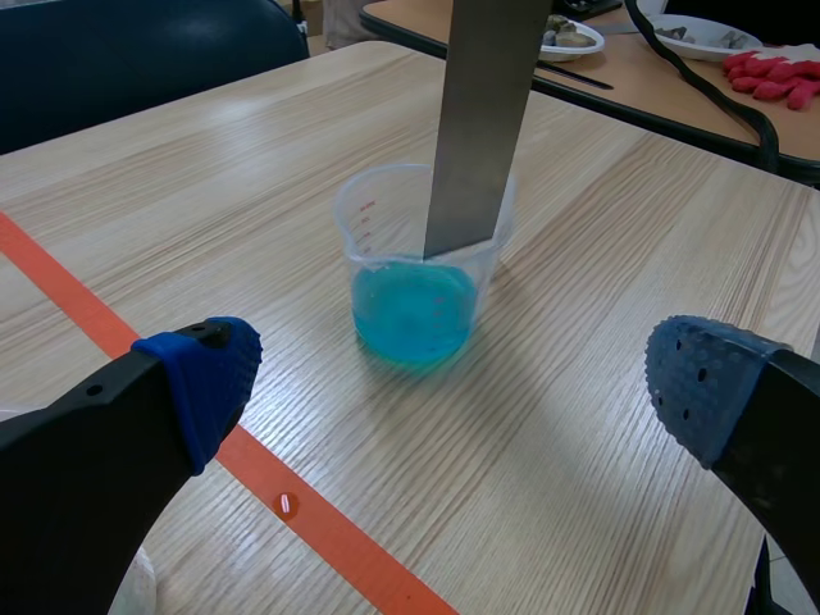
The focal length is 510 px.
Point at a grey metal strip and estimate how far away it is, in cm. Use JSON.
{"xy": [481, 122], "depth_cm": 21.1}
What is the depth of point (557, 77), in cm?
64.1
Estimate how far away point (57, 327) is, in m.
0.299
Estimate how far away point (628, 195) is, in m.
0.452
